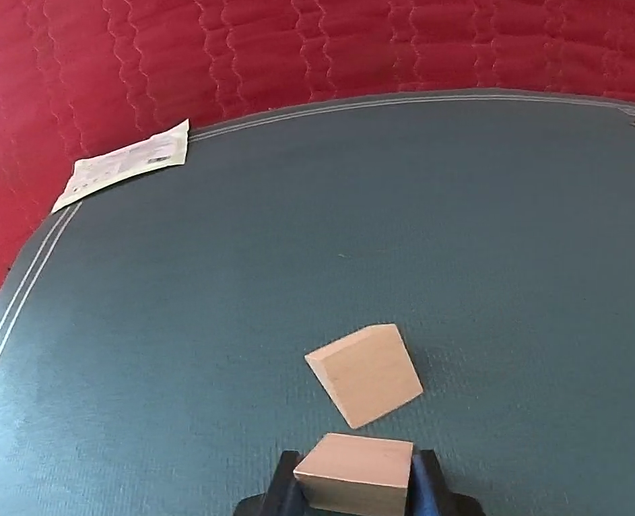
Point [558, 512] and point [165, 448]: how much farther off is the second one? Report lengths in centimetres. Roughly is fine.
The gap is 4 centimeters.

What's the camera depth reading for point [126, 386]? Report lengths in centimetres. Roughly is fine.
Depth: 17 centimeters.

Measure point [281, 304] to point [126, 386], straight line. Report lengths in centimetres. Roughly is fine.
My estimate is 8 centimeters.

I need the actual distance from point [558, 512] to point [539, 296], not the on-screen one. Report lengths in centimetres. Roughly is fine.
I get 10 centimeters.

